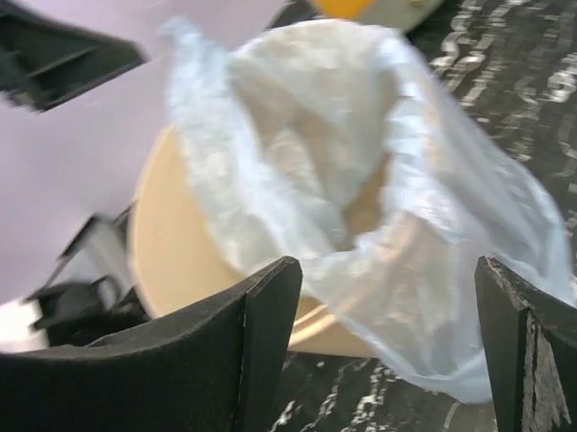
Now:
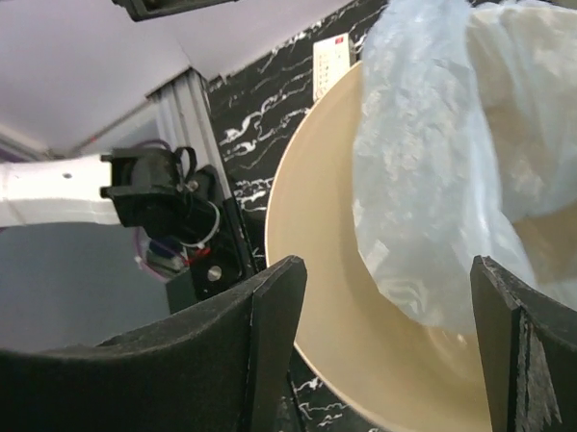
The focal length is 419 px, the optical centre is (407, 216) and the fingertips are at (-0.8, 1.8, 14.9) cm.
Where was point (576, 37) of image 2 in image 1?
[301, 40]
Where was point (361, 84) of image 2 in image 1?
[176, 136]
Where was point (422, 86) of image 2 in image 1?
[208, 116]
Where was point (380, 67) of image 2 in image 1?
[182, 119]
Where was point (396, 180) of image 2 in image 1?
[217, 188]
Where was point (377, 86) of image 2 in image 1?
[185, 133]
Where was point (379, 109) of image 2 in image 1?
[193, 147]
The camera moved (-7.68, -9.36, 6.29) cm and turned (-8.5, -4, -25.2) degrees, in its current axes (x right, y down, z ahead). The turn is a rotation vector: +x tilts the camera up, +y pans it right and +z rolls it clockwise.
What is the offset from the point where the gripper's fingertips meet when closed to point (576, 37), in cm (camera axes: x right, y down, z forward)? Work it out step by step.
Match in image 1: (301, 40)
Lens distortion: small
Corrected for the turn = (301, 40) rotated by (8.5, 4, 25.2) degrees = (428, -60)
Parallax in x = 428 - 576 = -148 px
Pixels from centre = 428 - 407 = 21 px
Depth = (focal length · move right - pixels from centre · move ahead) / parallax = (419 · (-7.68) - 21 · 6.29) / (-148) = (-3217.92 - 132.09) / (-148) = -3350.01 / (-148) = 22.6 cm
Right of the camera ≈ 9.2 cm
Down from the camera ≈ -9.8 cm
Offset = (right, down, depth) - fingertips = (9.2, -9.8, 22.6) - (-0.8, 1.8, 14.9) = (10.0, -11.6, 7.7) cm
Would the fingertips close on that exact spot? no
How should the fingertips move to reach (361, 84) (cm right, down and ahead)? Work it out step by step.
Match in image 1: (176, 136)
Lens distortion: small
Corrected for the turn = (176, 136) rotated by (8.5, 4, 25.2) degrees = (270, -14)
Parallax in y = -14 - 84 = -98 px
Pixels from centre = -14 - 216 = -230 px
Depth = (focal length · move down - pixels from centre · move ahead) / parallax = (419 · (-9.36) - (-230) · 6.29) / (-98) = (-3921.84 - (-1446.7)) / (-98) = -2475.14 / (-98) = 25.3 cm
Right of the camera = (x - centre x) · depth / focal length = (361 - 407) · 25.3 / 419 = -2.8 cm
Down from the camera = (y - centre y) · depth / focal length = (84 - 216) · 25.3 / 419 = -8.0 cm
Offset = (right, down, depth) - fingertips = (-2.8, -8.0, 25.3) - (-0.8, 1.8, 14.9) = (-2.0, -9.8, 10.4) cm
Would the fingertips close on that exact spot? no
